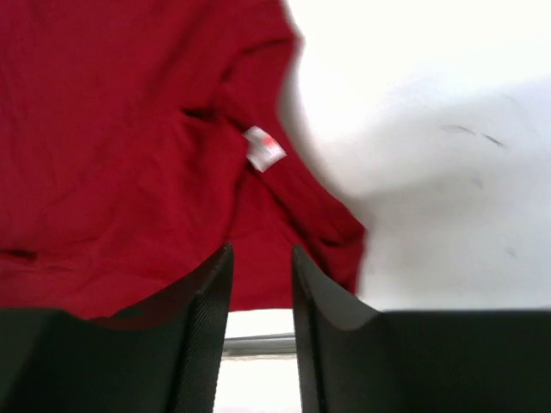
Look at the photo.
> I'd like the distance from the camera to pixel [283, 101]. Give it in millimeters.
213 mm
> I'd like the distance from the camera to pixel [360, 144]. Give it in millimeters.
213 mm
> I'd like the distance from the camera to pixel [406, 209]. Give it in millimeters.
225 mm
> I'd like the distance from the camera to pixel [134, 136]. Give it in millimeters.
258 mm
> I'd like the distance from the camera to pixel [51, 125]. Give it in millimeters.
277 mm
